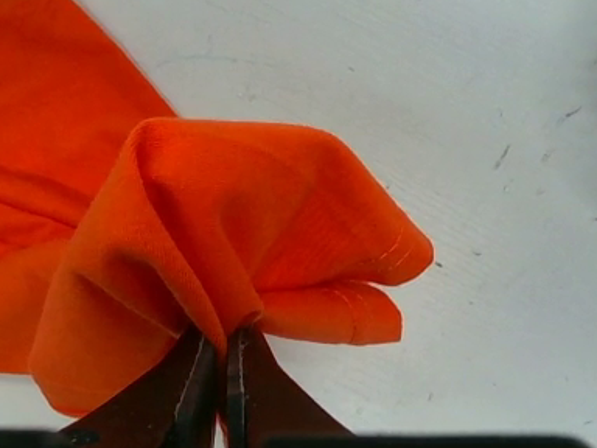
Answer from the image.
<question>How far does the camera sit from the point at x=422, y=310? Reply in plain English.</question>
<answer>Depth: 345 mm.</answer>
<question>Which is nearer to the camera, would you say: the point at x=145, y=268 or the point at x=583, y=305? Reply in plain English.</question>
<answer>Closer: the point at x=145, y=268</answer>
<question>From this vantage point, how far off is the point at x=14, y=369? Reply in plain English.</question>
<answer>About 323 mm from the camera.</answer>
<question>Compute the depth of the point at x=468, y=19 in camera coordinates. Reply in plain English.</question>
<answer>Depth: 352 mm.</answer>
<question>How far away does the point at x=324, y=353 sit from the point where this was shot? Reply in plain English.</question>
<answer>The point at x=324, y=353 sits about 343 mm away.</answer>
